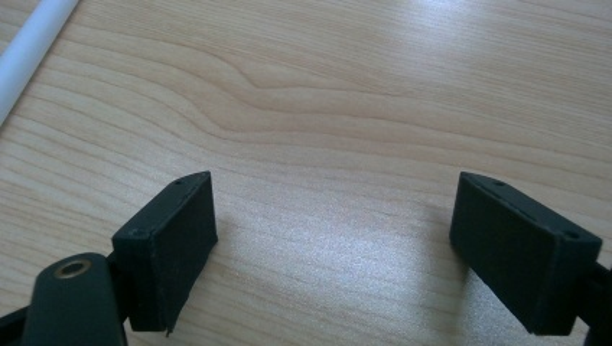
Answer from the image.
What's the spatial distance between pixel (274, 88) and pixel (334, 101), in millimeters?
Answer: 26 millimeters.
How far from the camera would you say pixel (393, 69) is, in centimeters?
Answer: 14.0 centimeters.
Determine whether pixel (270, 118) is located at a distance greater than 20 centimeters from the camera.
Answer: No.
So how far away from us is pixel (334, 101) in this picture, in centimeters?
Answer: 13.1 centimeters.
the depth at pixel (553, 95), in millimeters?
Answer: 133 millimeters.
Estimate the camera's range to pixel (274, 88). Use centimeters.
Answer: 13.5 centimeters.
